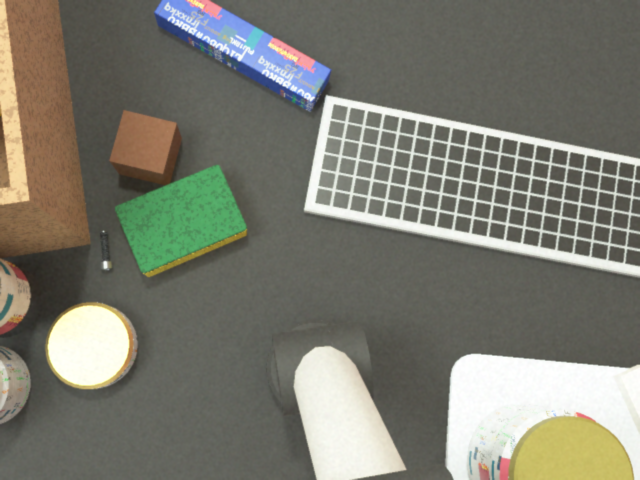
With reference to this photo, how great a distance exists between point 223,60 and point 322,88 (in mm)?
113

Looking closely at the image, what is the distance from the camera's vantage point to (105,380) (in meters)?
0.76

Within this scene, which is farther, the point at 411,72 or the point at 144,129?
the point at 411,72

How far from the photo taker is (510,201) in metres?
0.84

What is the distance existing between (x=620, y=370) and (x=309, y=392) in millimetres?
241

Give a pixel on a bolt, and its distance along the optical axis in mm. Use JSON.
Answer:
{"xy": [105, 252], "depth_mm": 801}

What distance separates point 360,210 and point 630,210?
298mm

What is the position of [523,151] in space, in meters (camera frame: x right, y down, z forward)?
(0.222, -0.097, 0.845)

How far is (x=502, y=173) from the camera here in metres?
0.84

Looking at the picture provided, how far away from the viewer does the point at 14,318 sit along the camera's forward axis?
2.398 ft

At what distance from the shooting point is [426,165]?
83.4cm

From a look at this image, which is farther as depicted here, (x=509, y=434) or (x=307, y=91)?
(x=307, y=91)

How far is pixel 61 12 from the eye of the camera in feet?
2.78

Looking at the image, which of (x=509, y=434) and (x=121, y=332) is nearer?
(x=509, y=434)

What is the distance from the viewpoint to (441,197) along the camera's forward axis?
83.3cm

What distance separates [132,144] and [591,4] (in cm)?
54.7

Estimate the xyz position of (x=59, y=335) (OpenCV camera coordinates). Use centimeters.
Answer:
(-25.5, 9.4, 75.9)

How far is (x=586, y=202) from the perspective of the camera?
0.84 m

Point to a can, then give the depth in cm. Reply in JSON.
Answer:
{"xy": [91, 345], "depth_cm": 76.0}
